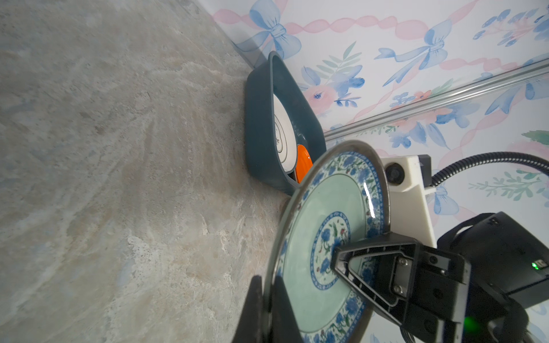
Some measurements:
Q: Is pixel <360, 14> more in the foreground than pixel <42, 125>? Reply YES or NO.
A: NO
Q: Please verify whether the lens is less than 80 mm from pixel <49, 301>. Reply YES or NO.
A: NO
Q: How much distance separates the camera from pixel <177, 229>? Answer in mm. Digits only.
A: 207
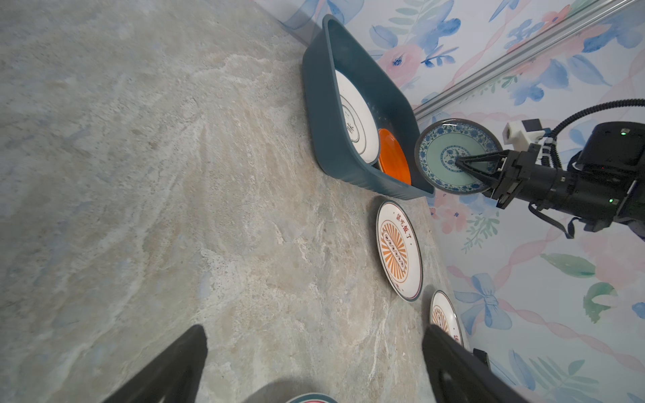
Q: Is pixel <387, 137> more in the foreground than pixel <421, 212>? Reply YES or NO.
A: YES
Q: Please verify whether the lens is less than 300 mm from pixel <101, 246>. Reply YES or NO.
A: YES
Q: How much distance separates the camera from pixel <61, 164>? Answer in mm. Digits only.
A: 144
